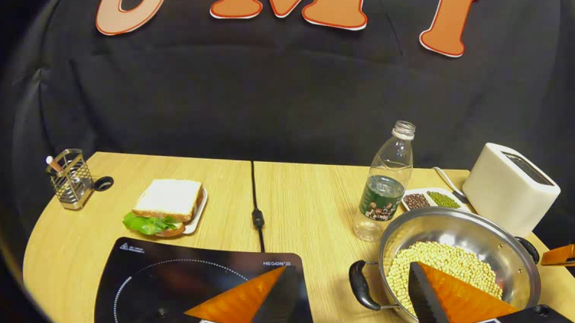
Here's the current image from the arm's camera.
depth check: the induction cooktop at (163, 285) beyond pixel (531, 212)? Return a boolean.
false

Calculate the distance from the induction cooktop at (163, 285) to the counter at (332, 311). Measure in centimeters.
Approximately 22.0 centimeters.

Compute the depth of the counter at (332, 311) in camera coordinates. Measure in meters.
I'd estimate 0.263 meters.

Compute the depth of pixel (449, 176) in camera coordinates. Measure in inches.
Roughly 22.2 inches from the viewpoint.

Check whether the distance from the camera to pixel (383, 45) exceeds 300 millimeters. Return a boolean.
true

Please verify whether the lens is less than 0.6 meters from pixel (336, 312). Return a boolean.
true

